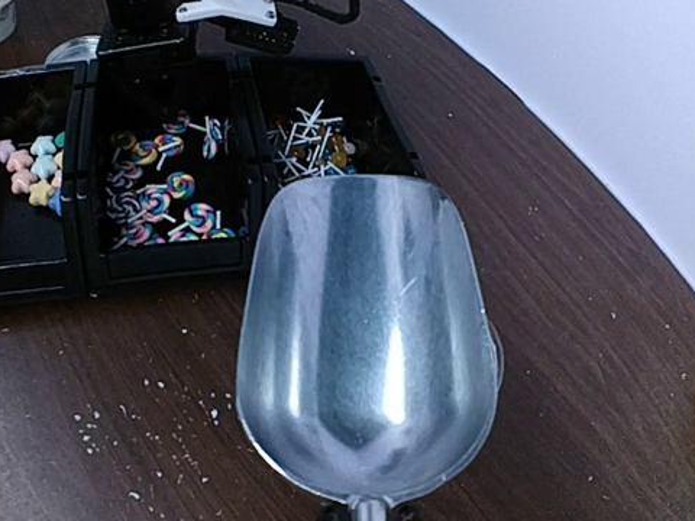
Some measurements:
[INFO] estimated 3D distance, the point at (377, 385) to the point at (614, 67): 0.554 meters
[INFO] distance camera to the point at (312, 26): 0.558 meters
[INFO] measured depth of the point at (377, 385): 0.114 meters
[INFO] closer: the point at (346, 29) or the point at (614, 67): The point at (614, 67)
